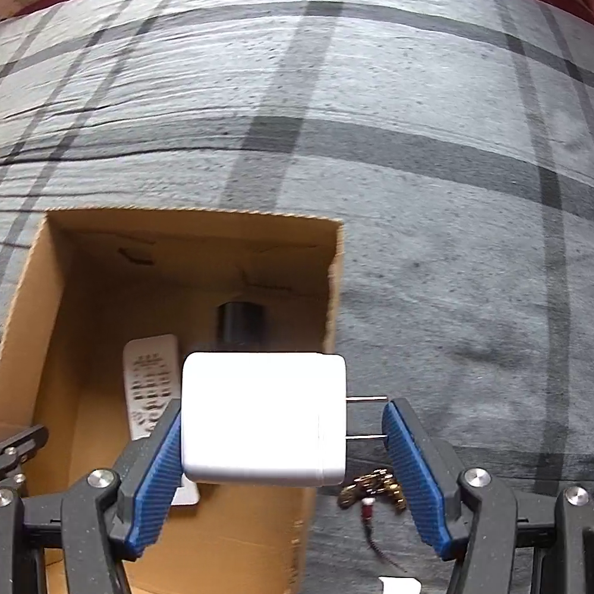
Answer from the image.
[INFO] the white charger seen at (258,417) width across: 0.049 meters
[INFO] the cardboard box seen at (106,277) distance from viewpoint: 0.305 meters
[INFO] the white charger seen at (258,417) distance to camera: 0.104 meters
